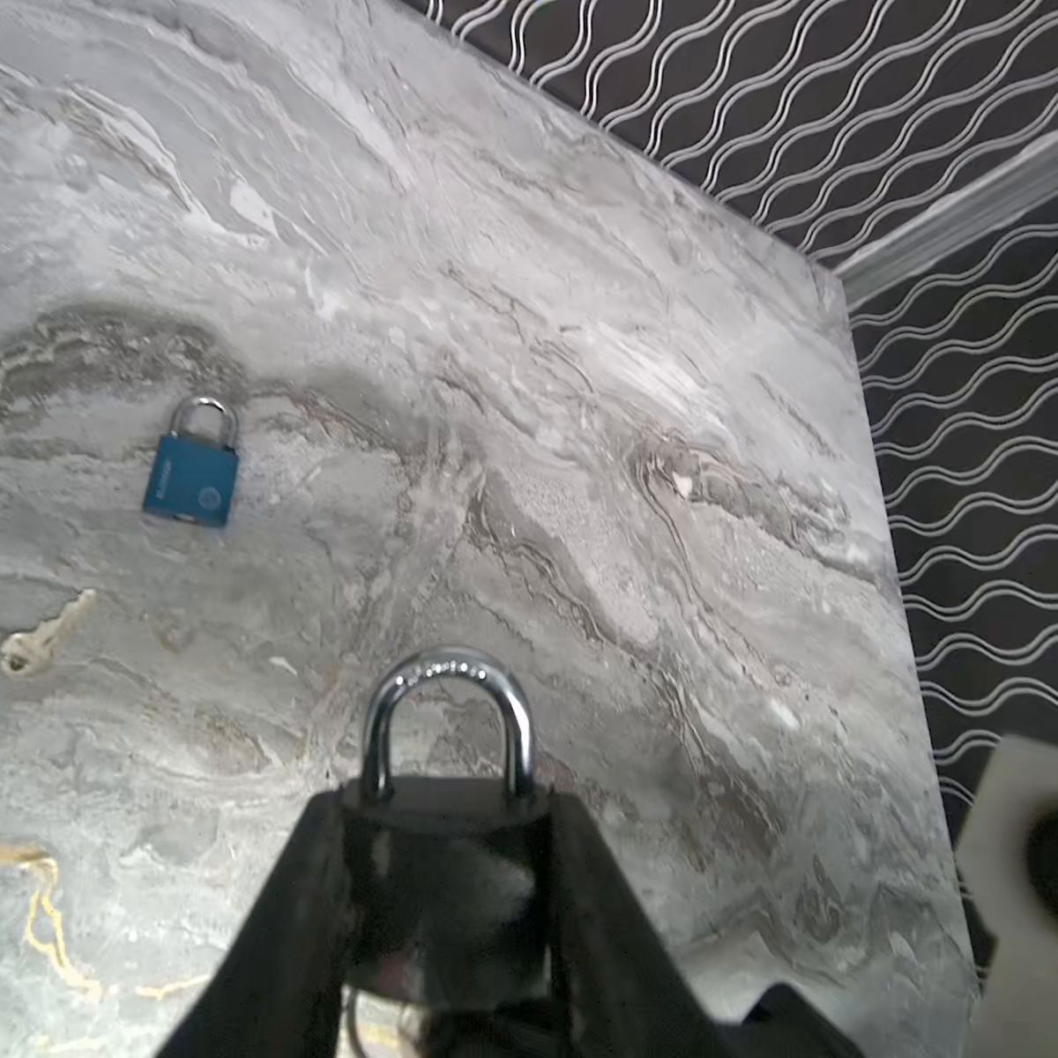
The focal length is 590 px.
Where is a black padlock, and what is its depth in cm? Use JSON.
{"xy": [444, 843], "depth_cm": 7.6}
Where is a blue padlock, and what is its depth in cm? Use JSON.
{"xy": [192, 479], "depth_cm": 28.0}
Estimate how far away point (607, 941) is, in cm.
6.4
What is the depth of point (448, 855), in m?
0.076
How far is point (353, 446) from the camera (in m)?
0.340
